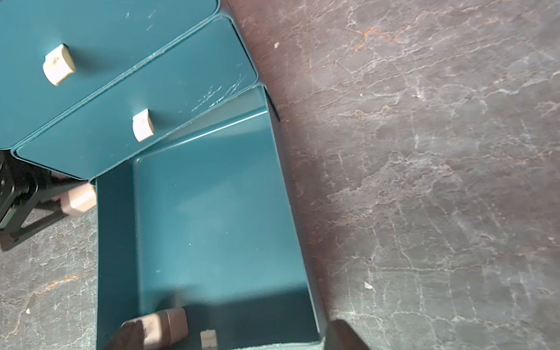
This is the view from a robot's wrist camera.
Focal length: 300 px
Depth to pixel (x=109, y=2), please.
=> 5.7 in.
Answer this for the image: pixel (x=168, y=264) closer to the camera than pixel (x=16, y=136)? (Y/N)
=> N.
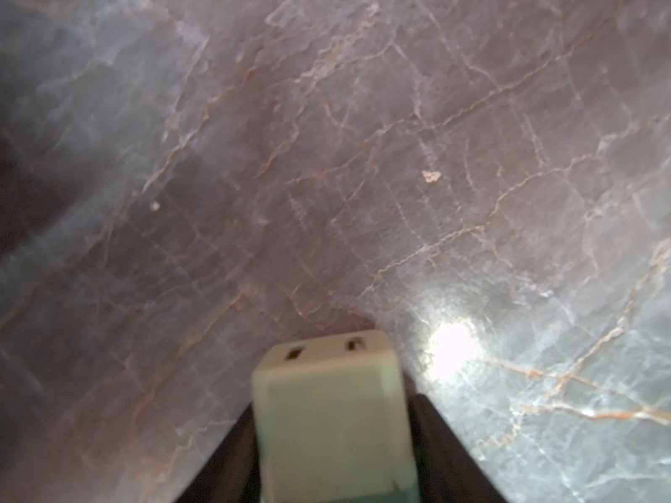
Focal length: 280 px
Depth to pixel (x=120, y=341), please.
=> 3.9 in.
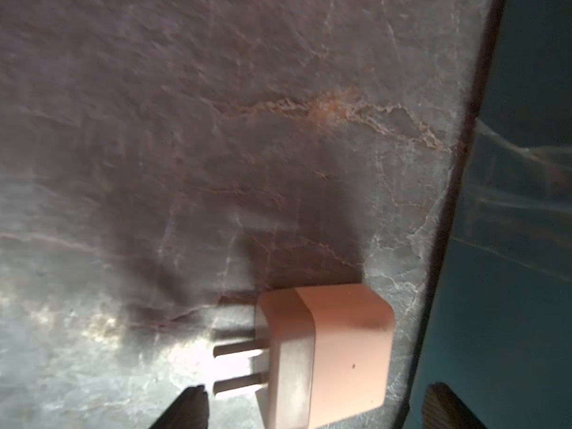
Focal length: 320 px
Depth to pixel (x=160, y=257), please.
=> 4.3 in.
